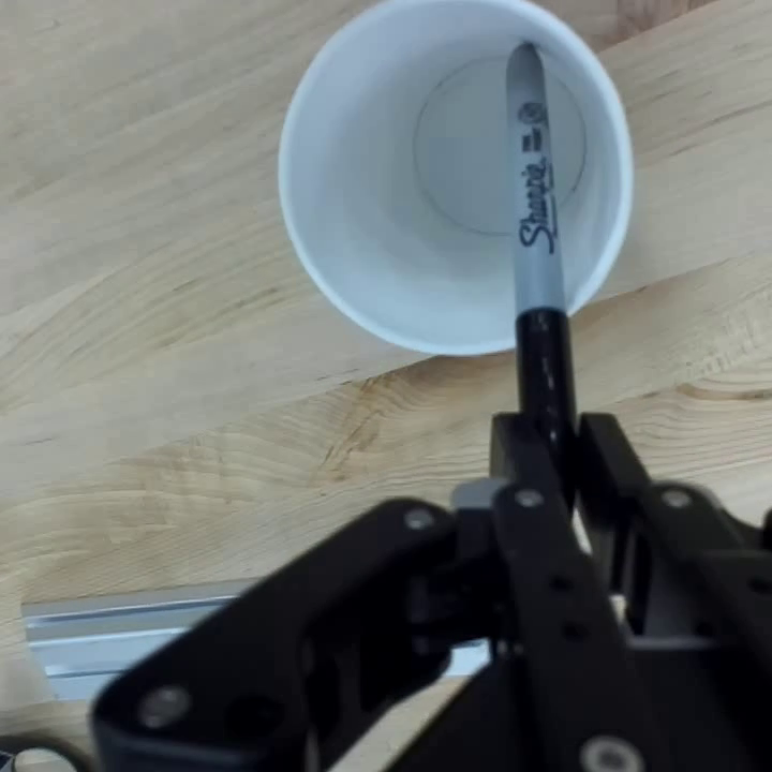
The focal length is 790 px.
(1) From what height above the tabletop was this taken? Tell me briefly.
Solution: It's 30.1 cm up.
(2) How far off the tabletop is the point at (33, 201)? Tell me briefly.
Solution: Its height is 0.0 cm.
